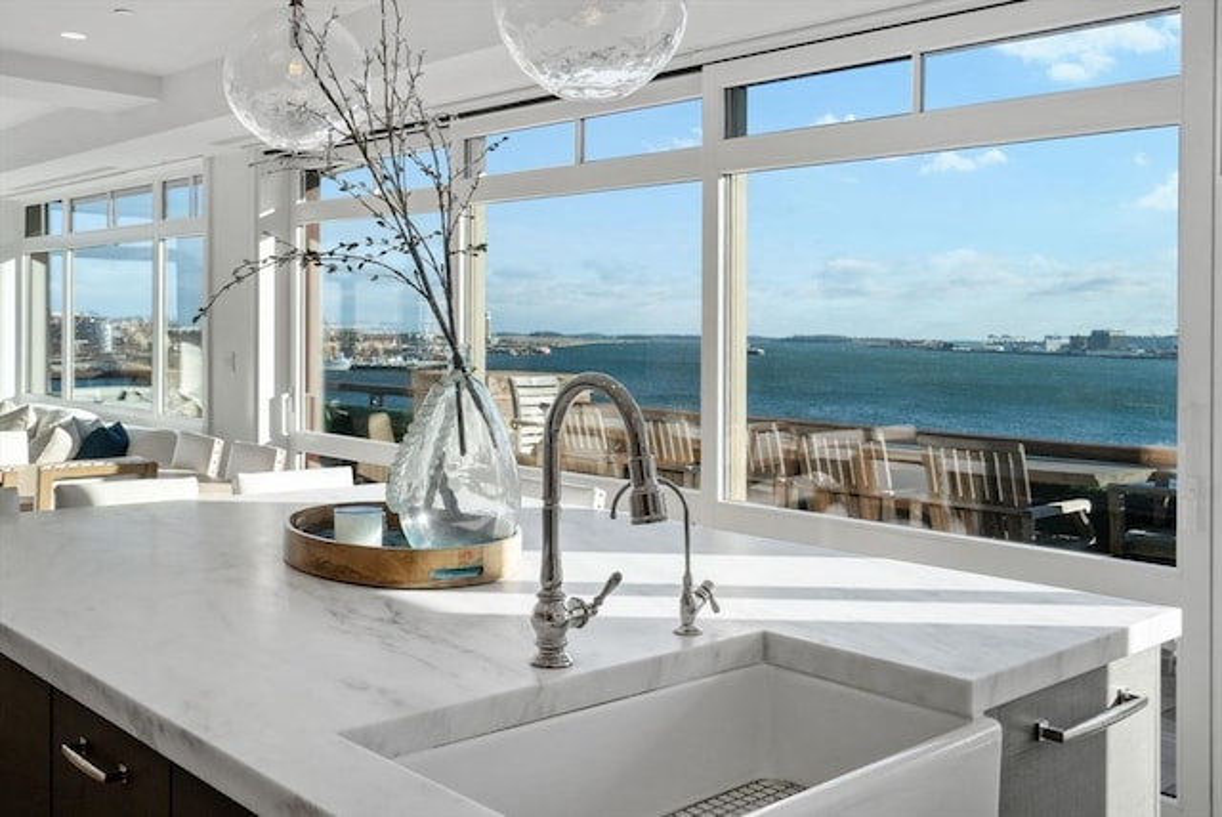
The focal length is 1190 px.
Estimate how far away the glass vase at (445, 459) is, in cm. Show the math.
Edges: (453, 370), (453, 547)
Physical size ~ 31.0 cm
Size in the image = 547 - 370 = 177 px
Depth = focal length * physical size / size in the image = 1190 * 31.0 / 177 = 208.4 cm
